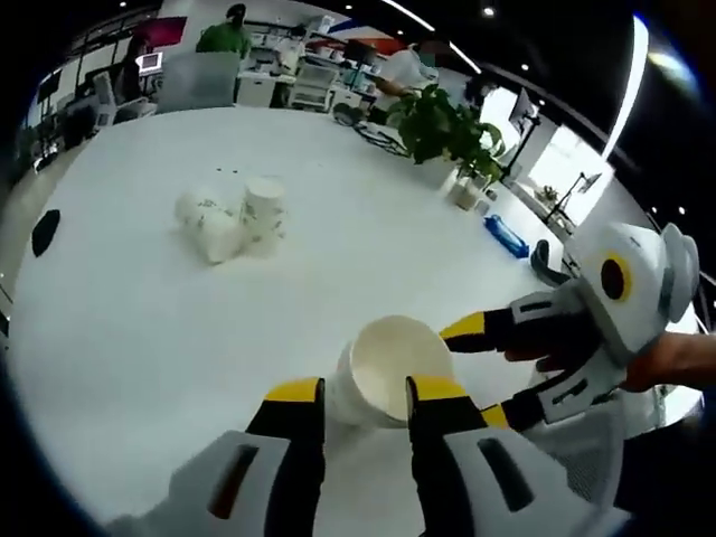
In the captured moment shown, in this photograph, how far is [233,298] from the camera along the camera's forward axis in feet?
0.745

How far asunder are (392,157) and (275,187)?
63.2 cm

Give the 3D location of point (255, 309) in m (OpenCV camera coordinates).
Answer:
(-0.116, 0.045, 0.231)

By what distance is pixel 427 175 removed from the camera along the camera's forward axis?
0.696 m

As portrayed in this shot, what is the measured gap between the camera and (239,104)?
1.776 metres

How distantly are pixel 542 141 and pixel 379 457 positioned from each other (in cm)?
593.0

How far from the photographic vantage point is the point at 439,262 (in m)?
0.419

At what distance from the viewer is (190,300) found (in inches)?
7.96

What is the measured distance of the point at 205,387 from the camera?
0.510 ft

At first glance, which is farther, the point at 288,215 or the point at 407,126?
the point at 407,126

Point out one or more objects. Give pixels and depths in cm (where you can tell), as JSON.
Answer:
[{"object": "wide paper cup", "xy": [392, 364], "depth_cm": 15.2}, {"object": "large white table", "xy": [135, 313]}, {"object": "blue packet", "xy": [507, 235], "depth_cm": 62.0}, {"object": "potted plant", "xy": [446, 129], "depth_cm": 51.9}]

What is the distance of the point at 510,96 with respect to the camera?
349.7 centimetres

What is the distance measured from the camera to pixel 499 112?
12.484 ft

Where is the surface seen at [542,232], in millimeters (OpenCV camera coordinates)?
(1073, -210, 1117)

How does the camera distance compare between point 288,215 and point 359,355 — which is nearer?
point 359,355

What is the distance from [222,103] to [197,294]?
4.173 feet

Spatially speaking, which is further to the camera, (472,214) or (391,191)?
(472,214)

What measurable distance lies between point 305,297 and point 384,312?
99mm
